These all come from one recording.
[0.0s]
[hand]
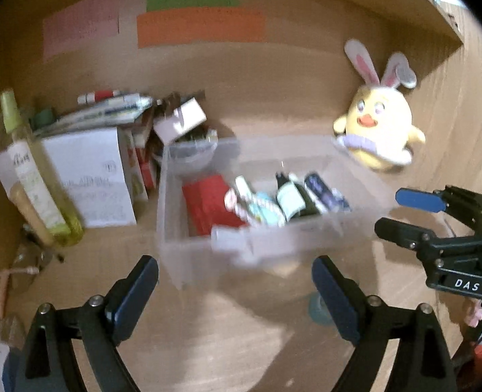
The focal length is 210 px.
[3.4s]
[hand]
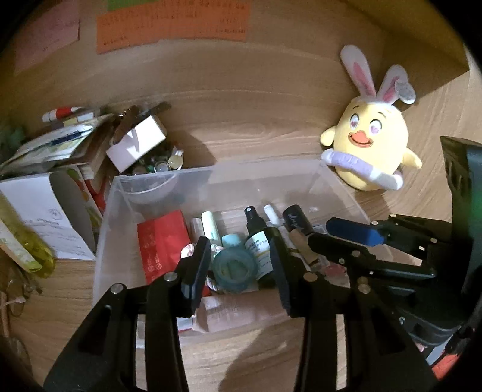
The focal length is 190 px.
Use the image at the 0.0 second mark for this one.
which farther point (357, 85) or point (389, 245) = point (357, 85)
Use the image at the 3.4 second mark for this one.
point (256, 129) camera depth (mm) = 307
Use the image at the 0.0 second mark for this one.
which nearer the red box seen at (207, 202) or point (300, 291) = point (300, 291)
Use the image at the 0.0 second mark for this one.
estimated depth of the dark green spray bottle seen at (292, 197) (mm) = 238
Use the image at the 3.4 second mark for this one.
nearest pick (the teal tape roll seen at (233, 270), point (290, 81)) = teal tape roll seen at (233, 270)
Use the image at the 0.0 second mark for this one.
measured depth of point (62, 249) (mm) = 201
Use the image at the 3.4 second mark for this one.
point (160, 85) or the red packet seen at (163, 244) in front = red packet seen at (163, 244)
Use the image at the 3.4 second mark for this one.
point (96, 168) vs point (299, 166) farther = point (299, 166)
